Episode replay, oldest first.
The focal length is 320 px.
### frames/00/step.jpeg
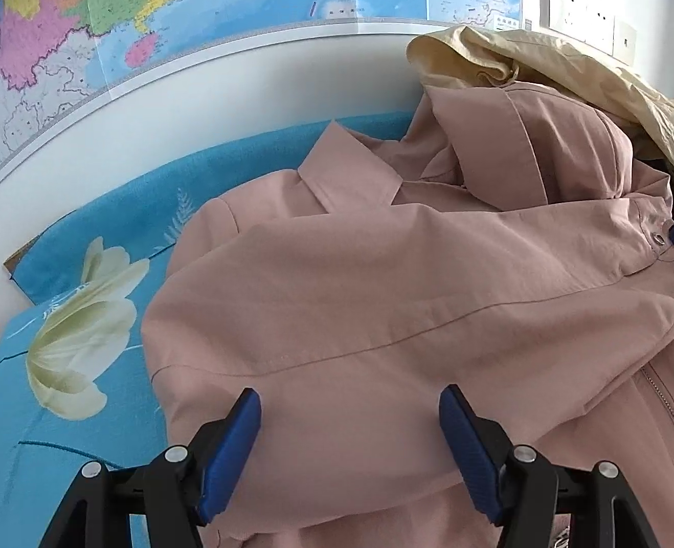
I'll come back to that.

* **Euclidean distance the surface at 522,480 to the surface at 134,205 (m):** 0.38
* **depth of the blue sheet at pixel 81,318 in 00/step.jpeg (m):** 0.21
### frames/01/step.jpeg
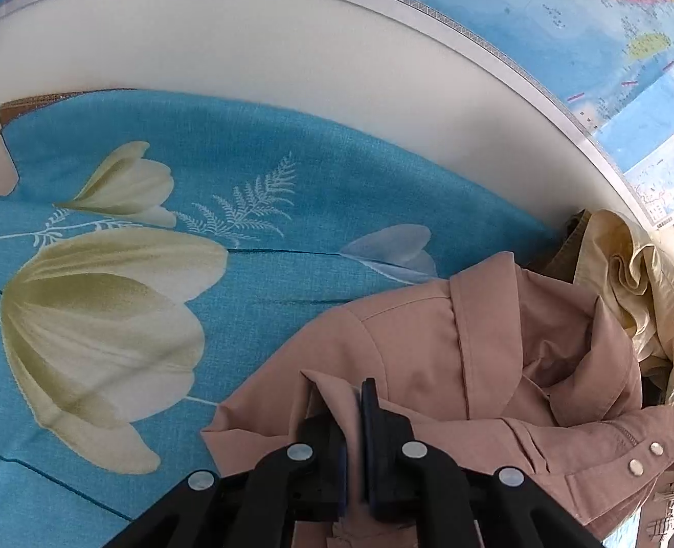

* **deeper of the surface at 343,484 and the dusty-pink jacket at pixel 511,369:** dusty-pink jacket at pixel 511,369
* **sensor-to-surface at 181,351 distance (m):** 0.16
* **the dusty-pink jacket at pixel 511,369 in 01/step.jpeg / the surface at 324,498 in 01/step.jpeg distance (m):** 0.19
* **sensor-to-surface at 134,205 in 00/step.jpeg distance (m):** 0.29
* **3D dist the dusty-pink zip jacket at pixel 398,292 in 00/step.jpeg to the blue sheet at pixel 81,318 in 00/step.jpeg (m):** 0.27
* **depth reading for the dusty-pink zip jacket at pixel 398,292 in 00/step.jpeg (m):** 0.13
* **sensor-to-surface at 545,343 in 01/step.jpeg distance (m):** 0.22
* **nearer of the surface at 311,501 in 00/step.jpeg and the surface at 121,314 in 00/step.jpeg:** surface at 311,501 in 00/step.jpeg
